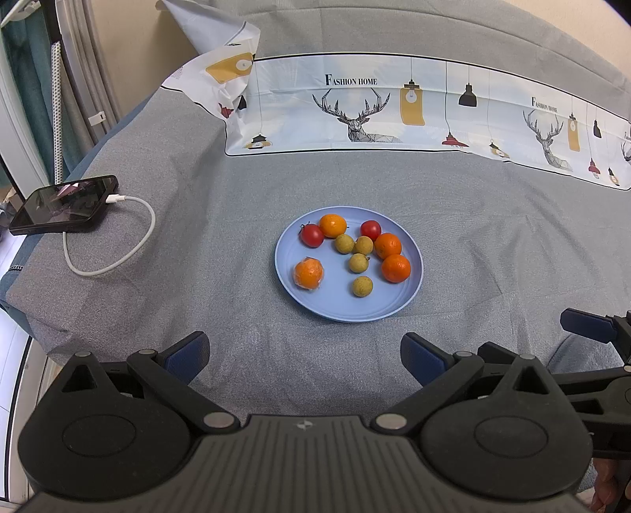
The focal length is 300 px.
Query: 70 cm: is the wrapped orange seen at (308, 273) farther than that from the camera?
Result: nope
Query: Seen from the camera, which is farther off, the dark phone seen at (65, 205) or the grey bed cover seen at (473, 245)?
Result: the grey bed cover
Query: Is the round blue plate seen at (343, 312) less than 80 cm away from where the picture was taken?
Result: yep
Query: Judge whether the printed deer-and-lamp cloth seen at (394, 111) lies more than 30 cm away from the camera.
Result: yep
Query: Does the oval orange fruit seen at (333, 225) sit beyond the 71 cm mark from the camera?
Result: nope
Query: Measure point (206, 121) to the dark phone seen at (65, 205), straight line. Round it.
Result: about 30 cm
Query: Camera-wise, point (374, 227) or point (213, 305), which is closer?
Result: point (213, 305)
